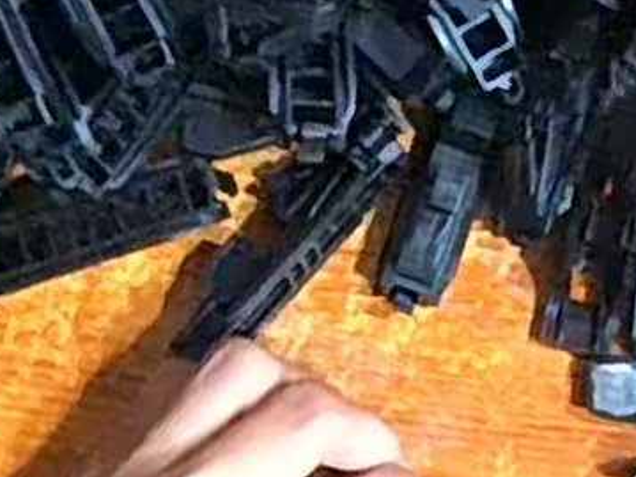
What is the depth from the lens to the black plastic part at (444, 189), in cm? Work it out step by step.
Opposite edges: (476, 95), (400, 309)
Real size parallel to the image plane ≈ 5.7 cm
Size in pixels = √((476 − 400)² + (309 − 95)²) = 227 px
Focal length ≈ 1220 px
Distance from the camera = focal length × real size ÷ size in pixels = 1220 × 5.7 ÷ 227 = 30.6 cm
